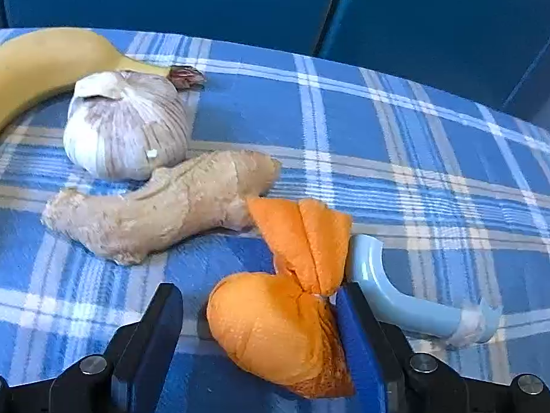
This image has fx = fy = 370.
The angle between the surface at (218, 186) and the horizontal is 27 deg.
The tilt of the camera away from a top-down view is 36 deg.
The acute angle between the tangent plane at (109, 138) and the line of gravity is 51 deg.
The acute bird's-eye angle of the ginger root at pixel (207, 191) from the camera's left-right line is 24 deg.
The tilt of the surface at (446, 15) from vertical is 0 deg.
